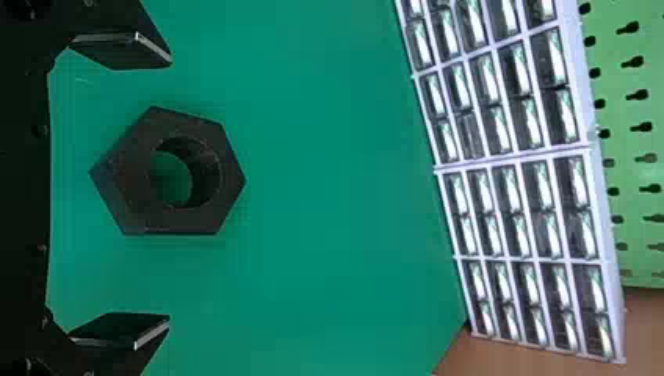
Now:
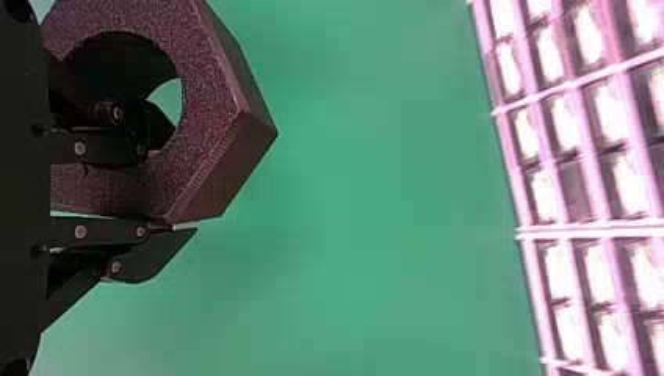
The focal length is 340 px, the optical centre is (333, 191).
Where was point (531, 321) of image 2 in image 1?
[446, 232]
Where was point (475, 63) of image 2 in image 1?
[396, 36]
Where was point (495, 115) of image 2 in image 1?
[413, 79]
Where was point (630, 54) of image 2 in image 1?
[502, 36]
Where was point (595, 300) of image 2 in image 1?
[485, 209]
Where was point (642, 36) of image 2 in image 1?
[509, 24]
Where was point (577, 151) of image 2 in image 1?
[471, 106]
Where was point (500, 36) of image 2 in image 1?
[414, 14]
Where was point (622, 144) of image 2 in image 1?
[499, 101]
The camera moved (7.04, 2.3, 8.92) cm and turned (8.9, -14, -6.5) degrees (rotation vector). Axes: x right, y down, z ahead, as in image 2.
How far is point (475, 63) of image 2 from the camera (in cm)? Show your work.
In image 1: (396, 36)
Lens distortion: small
Without the rotation = (396, 36) rotated by (-8.9, 14, 6.5) degrees = (497, 99)
Parallax in y = 99 − 63 = 36 px
Pixels from centre = 99 − 191 = -92 px
Depth = (focal length × move down − pixels from centre × move ahead) / parallax = (340 × 2.3 − (-92) × 8.92) / 36 = (782 − (-820.64)) / 36 = 1602.64 / 36 = 44.5 cm
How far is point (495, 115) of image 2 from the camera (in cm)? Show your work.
In image 1: (413, 79)
Lens distortion: small
Without the rotation = (413, 79) rotated by (-8.9, 14, 6.5) degrees = (513, 142)
Parallax in y = 142 − 115 = 27 px
Pixels from centre = 142 − 191 = -49 px
Depth = (focal length × move down − pixels from centre × move ahead) / parallax = (340 × 2.3 − (-49) × 8.92) / 27 = (782 − (-437.08)) / 27 = 1219.08 / 27 = 45.2 cm
